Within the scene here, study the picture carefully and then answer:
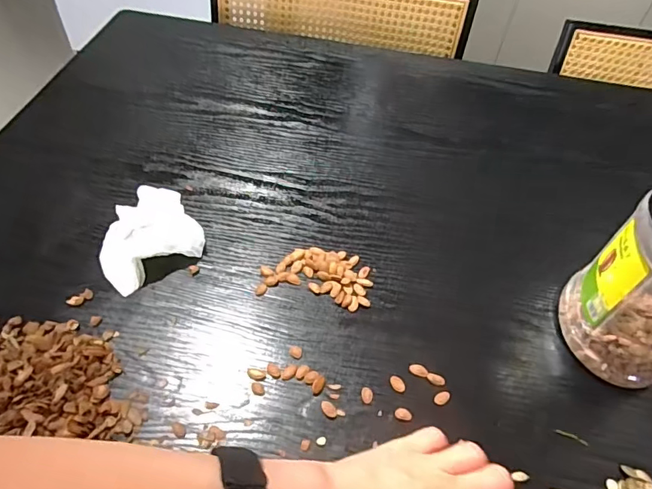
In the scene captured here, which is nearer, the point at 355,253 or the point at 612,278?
the point at 612,278

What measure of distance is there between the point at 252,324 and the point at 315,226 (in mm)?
129

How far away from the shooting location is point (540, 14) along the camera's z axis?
5.717ft

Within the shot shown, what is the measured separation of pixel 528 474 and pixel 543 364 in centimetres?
9.7

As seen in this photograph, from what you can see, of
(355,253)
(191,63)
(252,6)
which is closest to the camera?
(355,253)

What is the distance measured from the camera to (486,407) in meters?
0.374

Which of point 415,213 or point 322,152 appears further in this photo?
point 322,152

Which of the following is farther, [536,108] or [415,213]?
[536,108]

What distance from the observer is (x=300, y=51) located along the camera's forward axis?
694 mm

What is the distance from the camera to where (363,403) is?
14.61 inches

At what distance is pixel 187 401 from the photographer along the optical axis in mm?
361

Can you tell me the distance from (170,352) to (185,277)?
74 mm

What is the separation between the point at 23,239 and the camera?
425 millimetres

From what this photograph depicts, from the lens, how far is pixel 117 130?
1.748 feet

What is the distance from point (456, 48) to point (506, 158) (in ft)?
1.175

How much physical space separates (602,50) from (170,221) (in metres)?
0.721

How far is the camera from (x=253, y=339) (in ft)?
1.304

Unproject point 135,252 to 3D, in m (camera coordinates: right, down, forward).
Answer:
(-0.170, 0.007, 0.414)

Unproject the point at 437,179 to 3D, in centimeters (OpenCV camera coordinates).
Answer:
(12.8, -7.5, 53.9)

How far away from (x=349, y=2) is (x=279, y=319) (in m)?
0.633

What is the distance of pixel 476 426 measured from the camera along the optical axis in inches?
14.34

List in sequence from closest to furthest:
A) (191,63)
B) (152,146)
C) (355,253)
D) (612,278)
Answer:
(612,278) → (355,253) → (152,146) → (191,63)

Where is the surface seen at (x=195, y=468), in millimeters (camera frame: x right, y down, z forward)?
(-65, 111, 231)
